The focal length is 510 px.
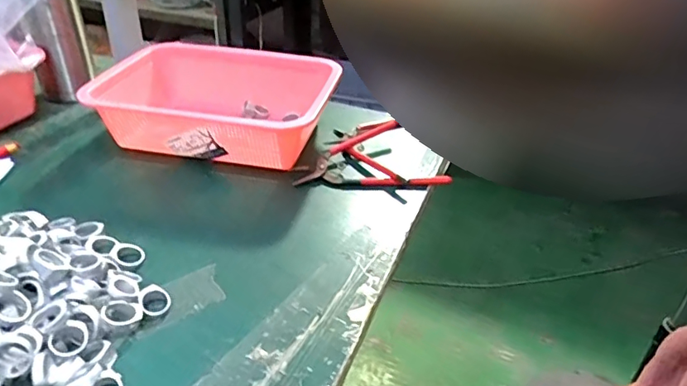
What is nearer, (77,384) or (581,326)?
(77,384)

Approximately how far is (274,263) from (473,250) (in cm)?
129.1

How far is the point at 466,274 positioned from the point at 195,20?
1259mm

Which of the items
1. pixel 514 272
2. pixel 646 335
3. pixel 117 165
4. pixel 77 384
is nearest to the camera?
pixel 77 384

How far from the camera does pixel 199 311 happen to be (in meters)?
0.402

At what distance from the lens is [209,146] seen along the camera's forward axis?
55.0 cm

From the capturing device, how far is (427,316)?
1.381 metres

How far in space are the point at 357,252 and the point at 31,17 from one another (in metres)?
0.504

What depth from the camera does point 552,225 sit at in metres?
1.706

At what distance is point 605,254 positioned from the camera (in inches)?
61.60

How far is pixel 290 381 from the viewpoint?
1.153ft

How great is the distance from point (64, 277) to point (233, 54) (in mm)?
370

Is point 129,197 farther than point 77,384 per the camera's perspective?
Yes

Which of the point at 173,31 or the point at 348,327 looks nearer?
the point at 348,327

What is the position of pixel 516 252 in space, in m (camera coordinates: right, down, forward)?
(0.557, 0.190, 1.639)

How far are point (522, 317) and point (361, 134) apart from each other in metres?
0.981

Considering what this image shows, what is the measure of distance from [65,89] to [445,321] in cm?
104.2

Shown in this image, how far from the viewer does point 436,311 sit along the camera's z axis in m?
1.393

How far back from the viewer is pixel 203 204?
20.29 inches

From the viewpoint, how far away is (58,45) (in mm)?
655

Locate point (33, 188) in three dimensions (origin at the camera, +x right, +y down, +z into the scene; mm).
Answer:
(-326, -5, 537)

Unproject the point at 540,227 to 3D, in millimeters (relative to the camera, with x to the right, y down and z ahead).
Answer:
(649, 113, 1685)

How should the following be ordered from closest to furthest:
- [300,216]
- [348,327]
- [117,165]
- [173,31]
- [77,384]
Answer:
[77,384] → [348,327] → [300,216] → [117,165] → [173,31]
